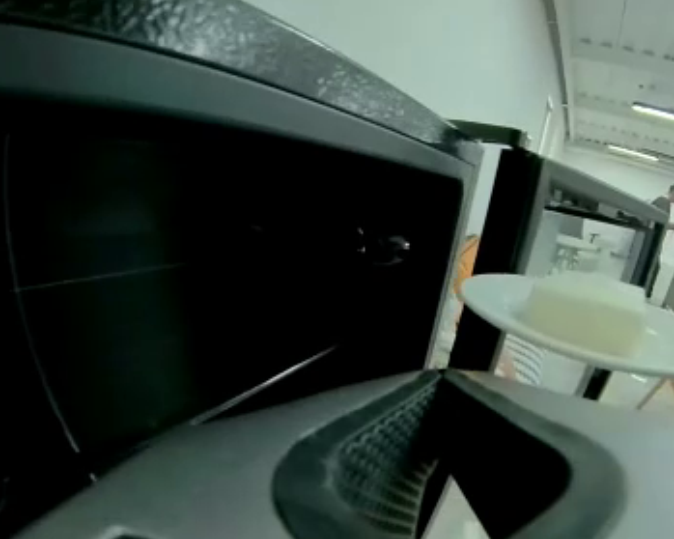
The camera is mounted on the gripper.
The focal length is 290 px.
Query: Figure out whether the spot at (325, 89) or the spot at (535, 192) is nearer the camera.
Result: Between the spot at (535, 192) and the spot at (325, 89), the one more in the foreground is the spot at (325, 89).
Query: Guess how far the pale block is from the lens. Not visible? Then just say "None".
Result: The pale block appears at a camera distance of 91 mm.
